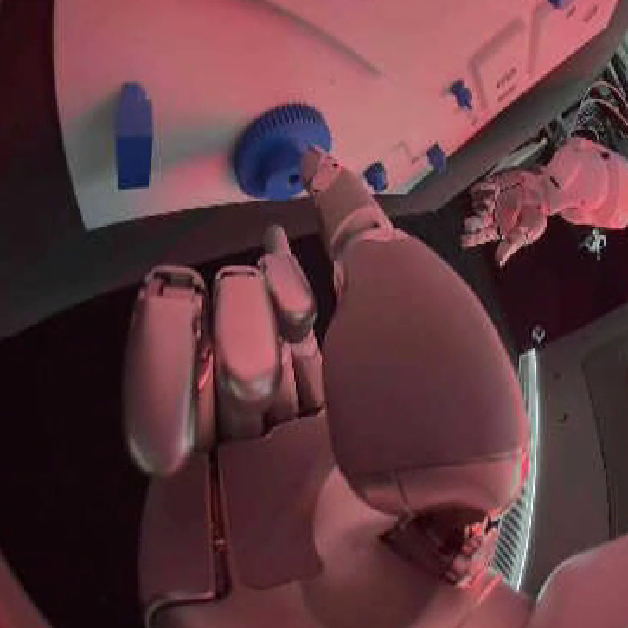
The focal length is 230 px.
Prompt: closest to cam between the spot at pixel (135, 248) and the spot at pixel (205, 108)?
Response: spot at pixel (205, 108)

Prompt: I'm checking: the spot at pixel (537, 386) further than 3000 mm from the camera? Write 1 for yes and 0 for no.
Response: 0

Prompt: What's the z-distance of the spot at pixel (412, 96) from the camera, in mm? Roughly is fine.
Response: 126

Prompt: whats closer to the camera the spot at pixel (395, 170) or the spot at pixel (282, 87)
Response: spot at pixel (282, 87)

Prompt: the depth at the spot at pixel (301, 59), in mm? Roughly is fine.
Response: 78

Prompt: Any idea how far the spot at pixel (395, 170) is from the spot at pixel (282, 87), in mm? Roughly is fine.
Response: 190

